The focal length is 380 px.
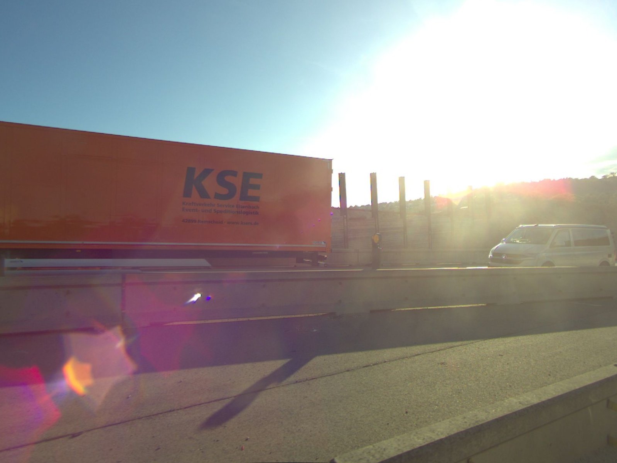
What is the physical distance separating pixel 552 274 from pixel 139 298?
9.41 metres

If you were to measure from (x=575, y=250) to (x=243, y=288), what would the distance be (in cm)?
1254

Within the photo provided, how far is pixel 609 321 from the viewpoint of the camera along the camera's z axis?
706cm

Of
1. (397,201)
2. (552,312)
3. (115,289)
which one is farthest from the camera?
(397,201)

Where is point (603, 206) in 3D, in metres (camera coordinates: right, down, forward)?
(36.89, -3.06, 49.12)

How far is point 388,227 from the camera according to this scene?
29.9m

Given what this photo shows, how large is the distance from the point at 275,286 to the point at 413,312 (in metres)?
2.79

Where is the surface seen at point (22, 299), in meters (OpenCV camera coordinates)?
(-4.07, 0.93, 5.23)

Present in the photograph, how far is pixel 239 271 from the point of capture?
650 cm

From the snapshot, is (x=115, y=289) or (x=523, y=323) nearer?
(x=115, y=289)

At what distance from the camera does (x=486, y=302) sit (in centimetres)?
864

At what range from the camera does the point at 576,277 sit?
983 cm

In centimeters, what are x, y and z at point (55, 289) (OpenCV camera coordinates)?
(-372, 83, 543)

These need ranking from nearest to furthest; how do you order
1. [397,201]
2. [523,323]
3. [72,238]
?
[523,323]
[72,238]
[397,201]

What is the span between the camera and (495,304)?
840 centimetres

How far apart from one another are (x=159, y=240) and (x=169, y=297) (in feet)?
17.2

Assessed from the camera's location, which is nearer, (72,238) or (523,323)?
(523,323)

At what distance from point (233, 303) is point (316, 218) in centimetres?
683

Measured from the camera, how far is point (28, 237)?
9.52m

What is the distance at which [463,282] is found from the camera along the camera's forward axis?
8.44m

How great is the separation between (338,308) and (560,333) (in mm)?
3529

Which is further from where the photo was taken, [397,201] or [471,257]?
[397,201]

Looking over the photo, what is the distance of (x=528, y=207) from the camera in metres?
37.2
